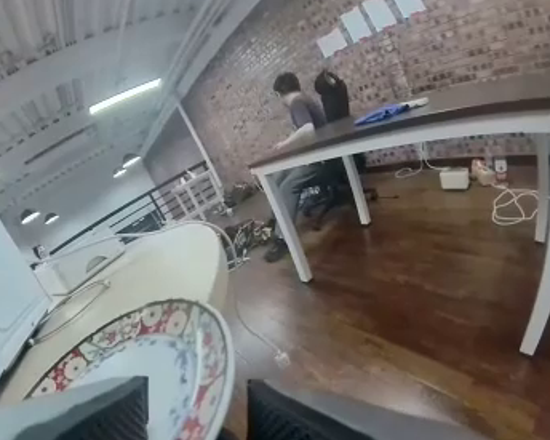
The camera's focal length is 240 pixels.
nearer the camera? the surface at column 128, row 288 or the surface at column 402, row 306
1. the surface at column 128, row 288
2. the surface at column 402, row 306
1.
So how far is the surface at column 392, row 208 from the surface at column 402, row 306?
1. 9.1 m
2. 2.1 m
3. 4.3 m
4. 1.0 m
4.
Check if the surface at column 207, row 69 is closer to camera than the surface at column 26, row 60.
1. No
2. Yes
1.
